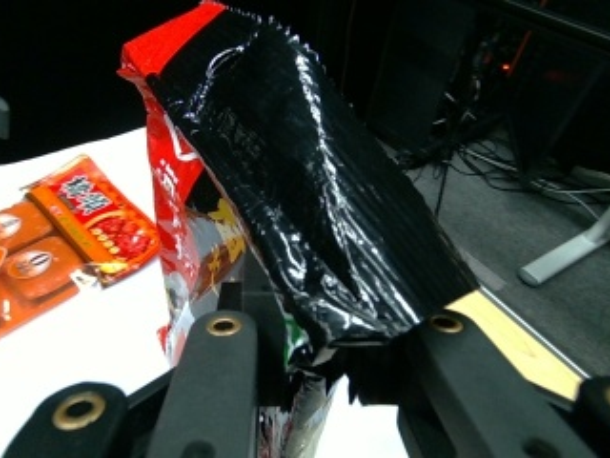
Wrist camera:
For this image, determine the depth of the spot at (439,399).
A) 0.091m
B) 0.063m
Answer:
B)
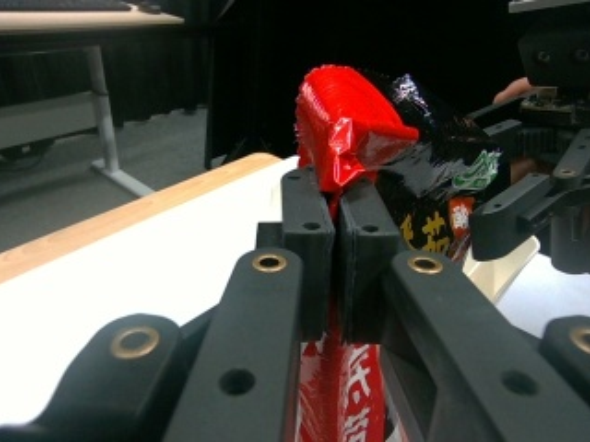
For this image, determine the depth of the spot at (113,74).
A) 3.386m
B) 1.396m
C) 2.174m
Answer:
C)
